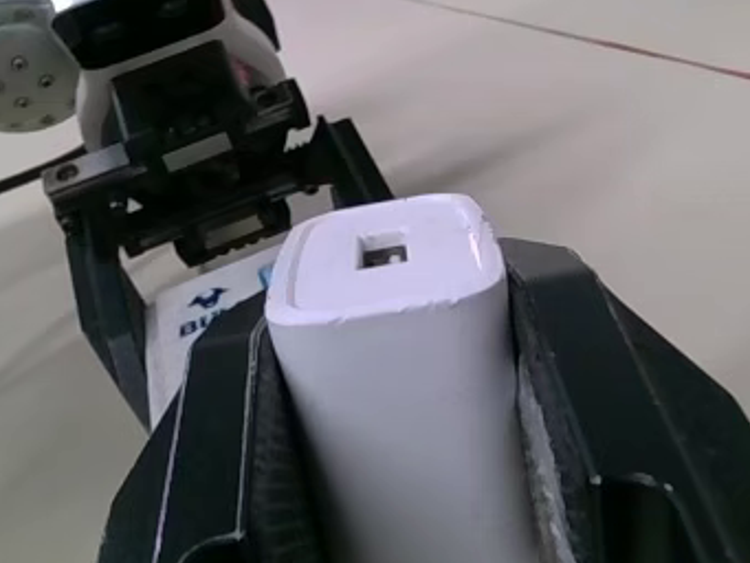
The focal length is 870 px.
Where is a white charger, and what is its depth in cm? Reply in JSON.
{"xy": [416, 399], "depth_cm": 7.5}
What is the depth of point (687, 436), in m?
0.063
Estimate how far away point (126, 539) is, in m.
0.064
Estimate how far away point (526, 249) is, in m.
0.085
